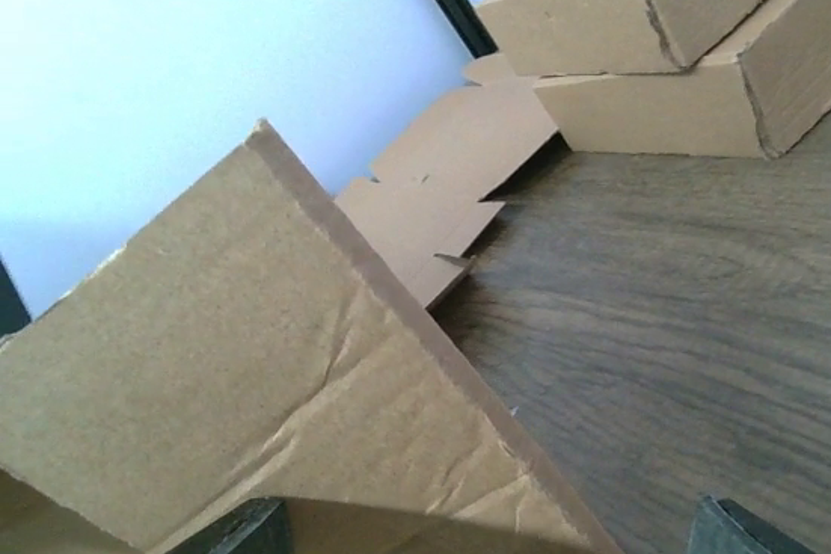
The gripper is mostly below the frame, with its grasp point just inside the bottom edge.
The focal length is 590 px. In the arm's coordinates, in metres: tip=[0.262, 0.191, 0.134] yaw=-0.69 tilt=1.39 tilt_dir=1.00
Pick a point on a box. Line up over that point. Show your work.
Box: pixel (748, 101)
Spot straight below the gripper: (500, 544)
Error right in the image ≈ 0.104 m
Error up in the image ≈ 0.246 m
Image right, in the arm's axes = (cos(yaw), sin(yaw)) = (cos(-0.69), sin(-0.69)) = (0.771, -0.637)
Image up, in the arm's axes = (-sin(yaw), cos(yaw)) = (0.637, 0.771)
Move = error right × image right + error up × image up = 0.104 × (0.771, -0.637) + 0.246 × (0.637, 0.771) = (0.237, 0.123) m
New position = tip + move = (0.262, 0.191) + (0.237, 0.123) = (0.499, 0.314) m
Distance to move = √(0.237² + 0.123²) = 0.267 m
Lined up already (within 0.02 m)? 0.267 ≥ 0.02, so no
